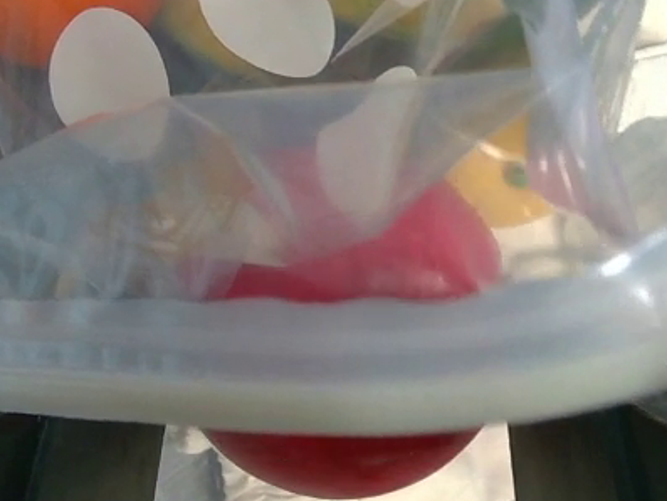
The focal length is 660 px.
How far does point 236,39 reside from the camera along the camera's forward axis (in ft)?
0.482

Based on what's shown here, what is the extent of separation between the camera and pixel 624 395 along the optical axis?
0.276 feet

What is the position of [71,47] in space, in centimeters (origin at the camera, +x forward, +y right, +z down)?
(14.8, -5.9, -4.6)

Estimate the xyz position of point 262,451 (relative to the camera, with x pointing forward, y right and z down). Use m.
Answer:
(0.120, -0.013, 0.036)

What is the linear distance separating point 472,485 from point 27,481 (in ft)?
0.715

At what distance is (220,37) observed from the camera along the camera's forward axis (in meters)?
0.147

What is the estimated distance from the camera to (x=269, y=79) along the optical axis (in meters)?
0.150

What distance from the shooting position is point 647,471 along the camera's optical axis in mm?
72

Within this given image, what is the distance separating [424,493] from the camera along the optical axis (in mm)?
247

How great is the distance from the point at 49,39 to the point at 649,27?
0.295 m

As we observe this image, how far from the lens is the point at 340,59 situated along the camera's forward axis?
15.1 cm

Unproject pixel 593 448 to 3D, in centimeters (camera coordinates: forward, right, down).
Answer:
(8.6, 3.4, 2.6)

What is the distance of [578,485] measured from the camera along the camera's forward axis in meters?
0.092

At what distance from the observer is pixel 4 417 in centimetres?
7.4
